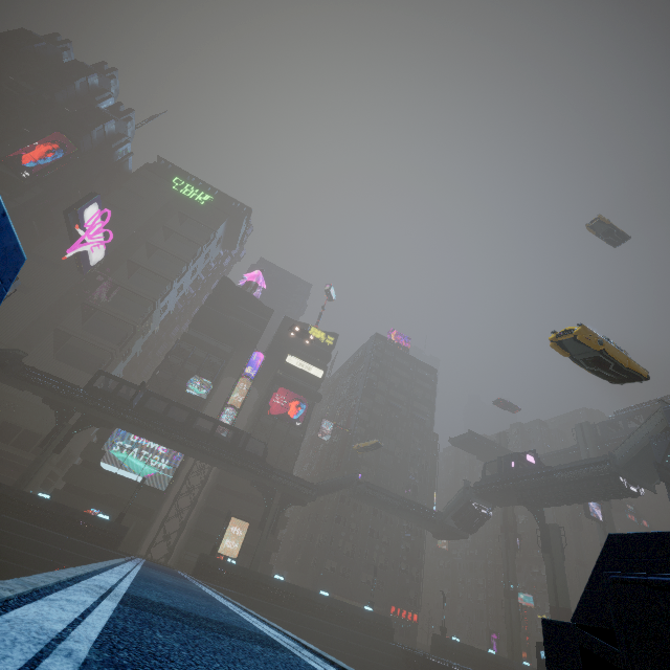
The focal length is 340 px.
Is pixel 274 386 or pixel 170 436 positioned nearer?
pixel 170 436

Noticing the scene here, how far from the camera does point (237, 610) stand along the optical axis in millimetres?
9508

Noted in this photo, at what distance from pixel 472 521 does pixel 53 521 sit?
4762cm

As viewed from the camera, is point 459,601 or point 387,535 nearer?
point 387,535

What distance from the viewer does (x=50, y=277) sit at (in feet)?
185

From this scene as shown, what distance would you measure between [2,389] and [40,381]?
56.2 ft

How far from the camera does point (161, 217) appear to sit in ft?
238

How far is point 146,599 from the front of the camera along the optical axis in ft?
18.7

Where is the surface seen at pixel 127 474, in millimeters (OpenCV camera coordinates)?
(-27061, 18200, 43625)

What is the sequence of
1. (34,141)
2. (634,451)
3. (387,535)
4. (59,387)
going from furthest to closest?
(34,141)
(387,535)
(59,387)
(634,451)

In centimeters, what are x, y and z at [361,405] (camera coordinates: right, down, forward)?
(507, 1343, 6366)

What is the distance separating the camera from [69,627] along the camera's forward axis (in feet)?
8.82

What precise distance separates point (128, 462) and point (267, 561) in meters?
23.4

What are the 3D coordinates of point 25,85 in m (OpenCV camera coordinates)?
(-65.74, -53.06, 71.19)

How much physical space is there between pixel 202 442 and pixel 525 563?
2850 inches

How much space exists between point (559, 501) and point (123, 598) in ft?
144

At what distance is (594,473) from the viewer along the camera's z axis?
3272cm

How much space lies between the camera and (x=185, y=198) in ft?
256

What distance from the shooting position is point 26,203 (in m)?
61.2

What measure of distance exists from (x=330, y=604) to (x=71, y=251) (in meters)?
61.0

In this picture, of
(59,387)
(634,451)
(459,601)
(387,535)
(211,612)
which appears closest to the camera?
(211,612)

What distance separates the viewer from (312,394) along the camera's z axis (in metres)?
60.8
